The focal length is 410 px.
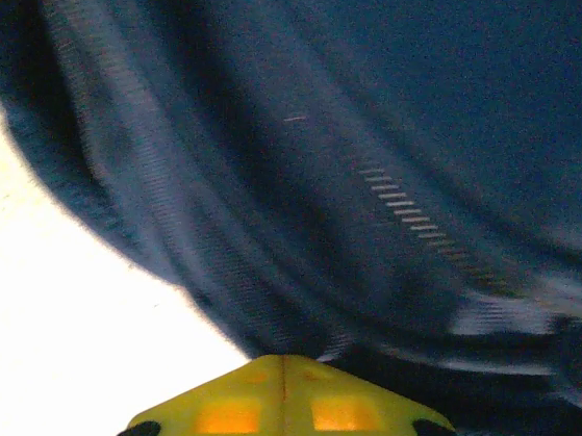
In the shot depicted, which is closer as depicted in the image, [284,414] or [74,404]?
[284,414]

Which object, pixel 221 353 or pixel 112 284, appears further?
pixel 112 284

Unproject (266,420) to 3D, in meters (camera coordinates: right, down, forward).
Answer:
(-0.004, 0.032, 0.064)

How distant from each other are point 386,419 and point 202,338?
0.428 ft

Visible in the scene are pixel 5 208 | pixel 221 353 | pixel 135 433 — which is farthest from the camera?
pixel 5 208

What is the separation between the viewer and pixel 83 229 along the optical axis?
21.4 cm

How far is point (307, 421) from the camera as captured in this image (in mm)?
63

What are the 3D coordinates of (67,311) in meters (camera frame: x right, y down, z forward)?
(-0.120, 0.050, 0.212)

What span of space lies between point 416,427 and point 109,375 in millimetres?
180

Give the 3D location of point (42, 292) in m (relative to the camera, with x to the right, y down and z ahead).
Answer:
(-0.139, 0.042, 0.221)

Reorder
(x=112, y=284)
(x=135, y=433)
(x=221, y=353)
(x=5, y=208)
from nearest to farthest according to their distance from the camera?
(x=135, y=433) → (x=221, y=353) → (x=112, y=284) → (x=5, y=208)

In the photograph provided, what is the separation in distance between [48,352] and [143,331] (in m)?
0.067

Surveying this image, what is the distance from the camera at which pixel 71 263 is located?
0.705 ft

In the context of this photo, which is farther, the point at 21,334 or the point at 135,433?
the point at 21,334

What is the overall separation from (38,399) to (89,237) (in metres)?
0.093

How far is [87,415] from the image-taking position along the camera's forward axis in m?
0.199

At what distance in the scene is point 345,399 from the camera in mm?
71

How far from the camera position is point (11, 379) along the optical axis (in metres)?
0.222

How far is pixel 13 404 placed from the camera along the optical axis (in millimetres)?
219

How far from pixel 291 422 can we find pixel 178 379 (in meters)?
0.137

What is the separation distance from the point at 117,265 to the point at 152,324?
0.120 ft

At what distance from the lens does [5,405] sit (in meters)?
0.221

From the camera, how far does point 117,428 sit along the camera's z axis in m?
0.191
